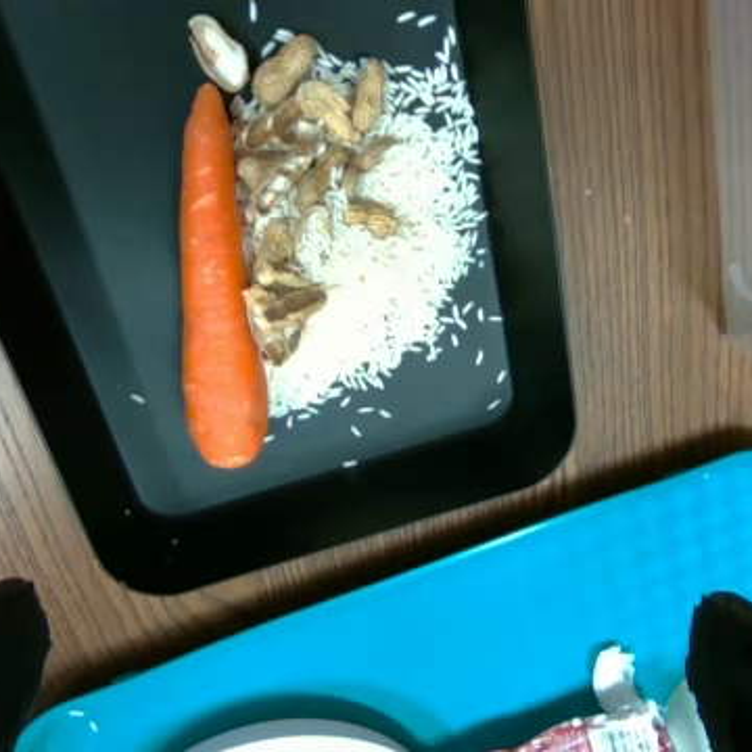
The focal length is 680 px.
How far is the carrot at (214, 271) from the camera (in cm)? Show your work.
Physical span ≈ 13.1 cm
Edge pixels: (198, 93), (232, 466)
Apparent span = √((232 − 198)² + (466 − 93)²) = 375 px
Distance = focal length × physical span / apparent span = 680 × 13.1 / 375 = 23.8 cm
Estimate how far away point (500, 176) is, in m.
0.256
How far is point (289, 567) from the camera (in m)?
0.311
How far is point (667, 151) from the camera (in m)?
0.278
